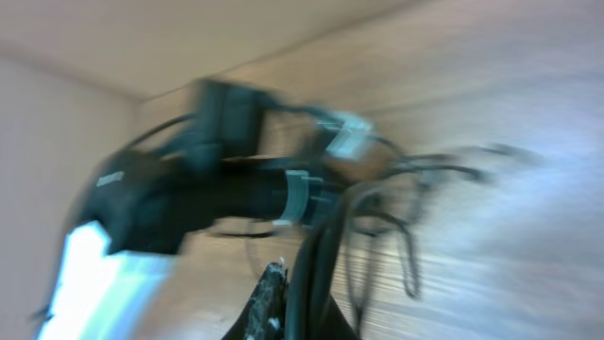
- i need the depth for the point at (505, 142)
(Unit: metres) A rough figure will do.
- 0.37 m
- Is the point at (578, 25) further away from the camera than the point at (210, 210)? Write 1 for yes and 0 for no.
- 1
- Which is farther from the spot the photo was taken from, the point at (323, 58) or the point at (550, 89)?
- the point at (323, 58)
